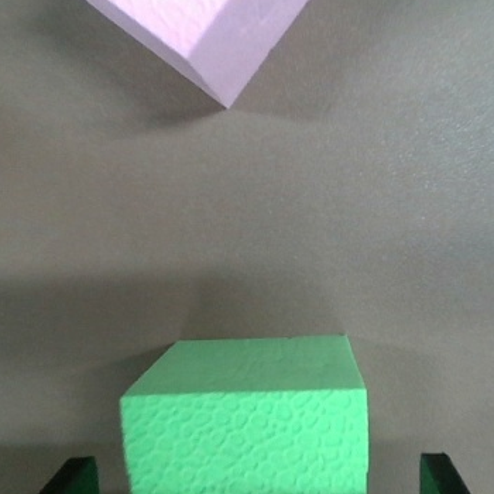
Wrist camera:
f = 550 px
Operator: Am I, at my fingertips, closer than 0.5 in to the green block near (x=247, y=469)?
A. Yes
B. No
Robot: B
